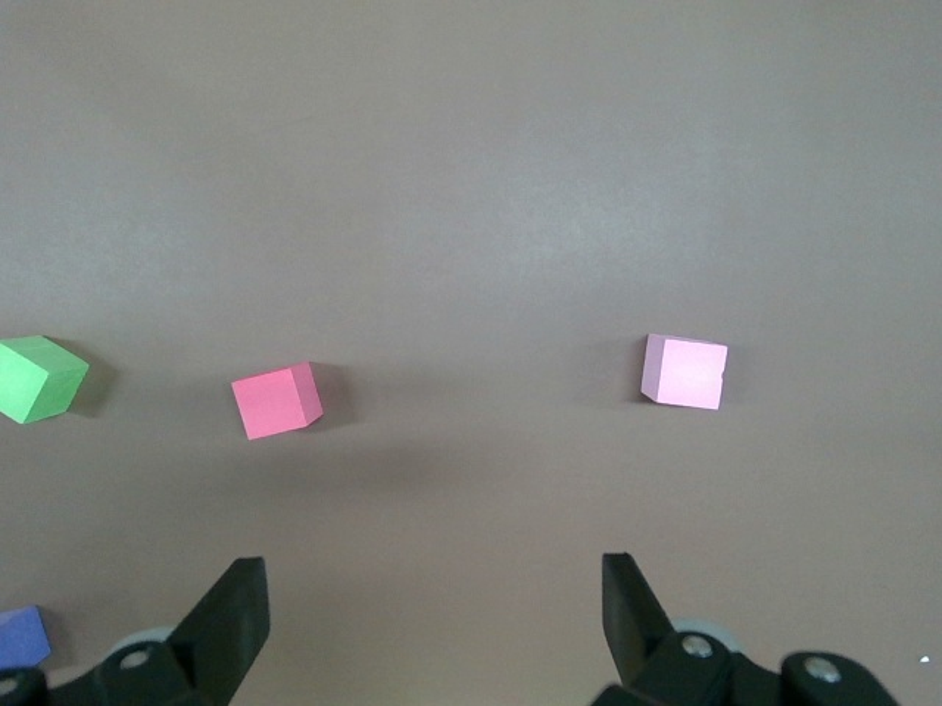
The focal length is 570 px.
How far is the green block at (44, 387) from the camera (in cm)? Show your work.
Actual size ≈ 8.1 cm
Edge pixels: (44, 339), (44, 418)
Size in the image = 418 - 339 = 79 px
Distance = focal length · actual size / size in the image = 570 · 8.1 / 79 = 58.4 cm
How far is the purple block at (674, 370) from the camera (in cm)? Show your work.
Actual size ≈ 7.1 cm
Edge pixels: (645, 366), (721, 377)
Size in the image = √((721 - 645)² + (377 - 366)²) = 77 px
Distance = focal length · actual size / size in the image = 570 · 7.1 / 77 = 52.6 cm
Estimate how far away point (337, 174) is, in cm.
57.8
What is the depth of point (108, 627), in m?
0.64
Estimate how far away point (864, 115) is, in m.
0.56
